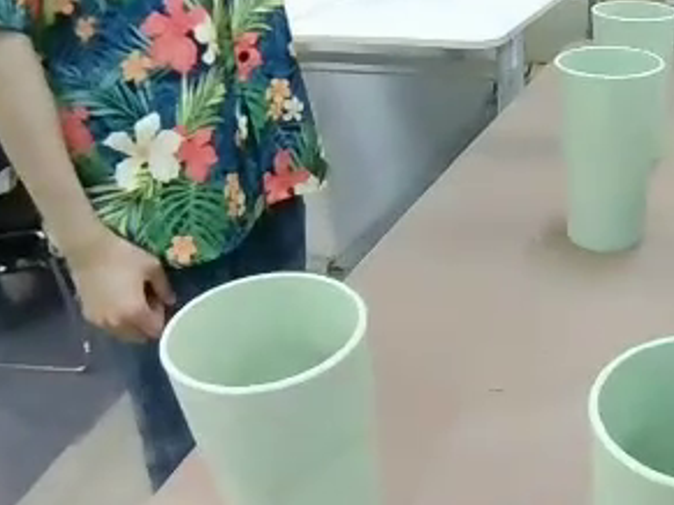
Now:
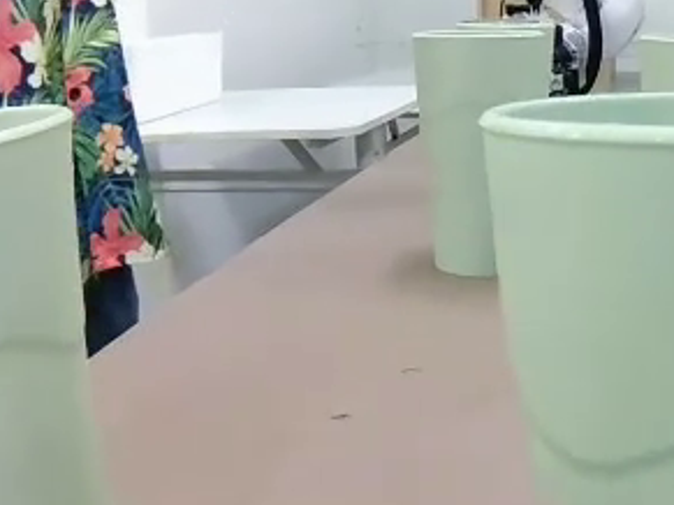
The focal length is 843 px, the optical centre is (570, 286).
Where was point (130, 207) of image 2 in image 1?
[298, 147]
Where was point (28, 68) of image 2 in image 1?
[202, 47]
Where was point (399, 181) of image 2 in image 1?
[540, 131]
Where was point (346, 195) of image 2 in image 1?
[483, 143]
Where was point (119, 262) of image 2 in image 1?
[289, 194]
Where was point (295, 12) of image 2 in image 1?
out of view
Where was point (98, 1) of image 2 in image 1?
out of view
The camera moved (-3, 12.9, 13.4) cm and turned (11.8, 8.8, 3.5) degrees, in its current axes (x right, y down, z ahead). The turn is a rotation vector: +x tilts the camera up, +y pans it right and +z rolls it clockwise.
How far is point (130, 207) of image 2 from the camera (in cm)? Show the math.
Match in image 1: (298, 147)
Lens distortion: too large to triangulate
Estimated depth: about 76.3 cm
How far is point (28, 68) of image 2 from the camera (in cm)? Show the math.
Match in image 1: (202, 47)
Lens distortion: too large to triangulate
Estimated depth: about 61.2 cm
